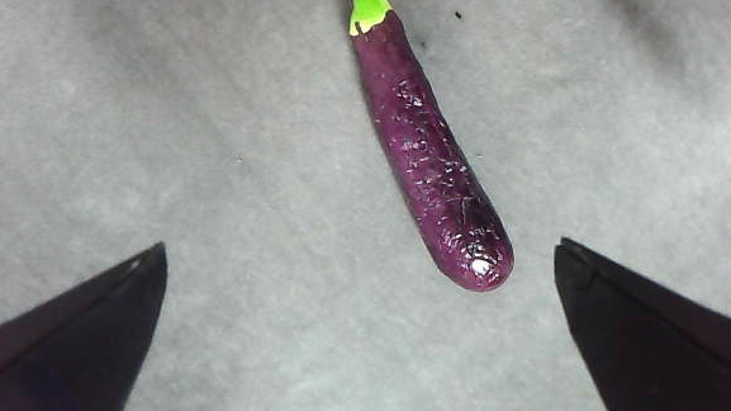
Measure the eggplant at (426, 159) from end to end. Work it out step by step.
Real span ≈ 15.4 cm
Endpoints: (352, 10), (491, 288)
Apparent span = √((491 − 352)² + (288 − 10)²) = 311 px
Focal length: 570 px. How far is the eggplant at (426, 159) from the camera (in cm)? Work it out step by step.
Distance = focal length × real span ÷ apparent span = 570 × 15.4 ÷ 311 = 28.2 cm
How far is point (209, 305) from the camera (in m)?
0.310
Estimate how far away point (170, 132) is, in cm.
30.6
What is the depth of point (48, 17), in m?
0.301
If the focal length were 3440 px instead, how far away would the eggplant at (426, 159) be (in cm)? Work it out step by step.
Distance = focal length × real span ÷ apparent span = 3440 × 15.4 ÷ 311 = 170.3 cm
